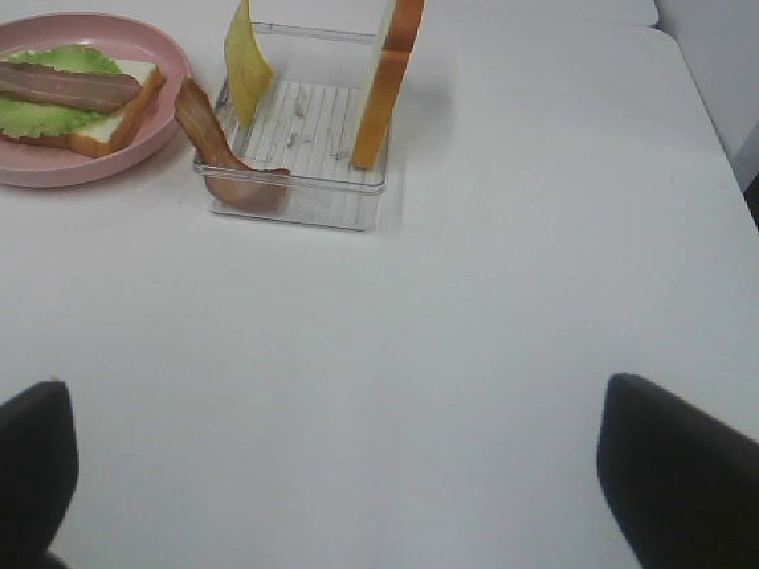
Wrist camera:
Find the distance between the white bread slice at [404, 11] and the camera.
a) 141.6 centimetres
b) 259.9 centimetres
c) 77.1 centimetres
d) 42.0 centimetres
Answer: d) 42.0 centimetres
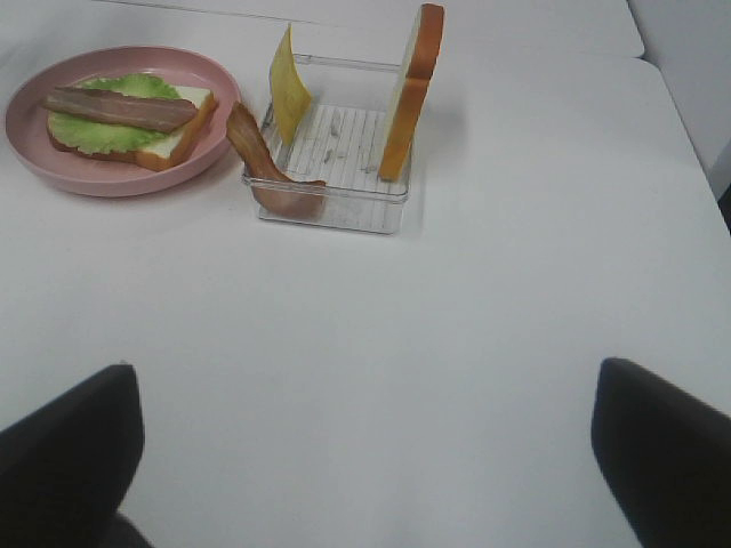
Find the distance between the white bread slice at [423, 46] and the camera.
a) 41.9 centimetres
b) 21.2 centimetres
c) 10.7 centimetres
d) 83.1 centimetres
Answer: a) 41.9 centimetres
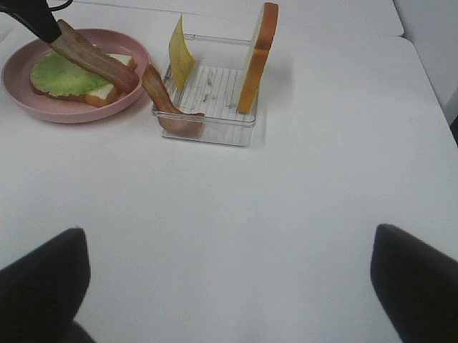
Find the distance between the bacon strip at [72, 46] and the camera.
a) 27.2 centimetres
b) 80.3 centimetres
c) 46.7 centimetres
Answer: c) 46.7 centimetres
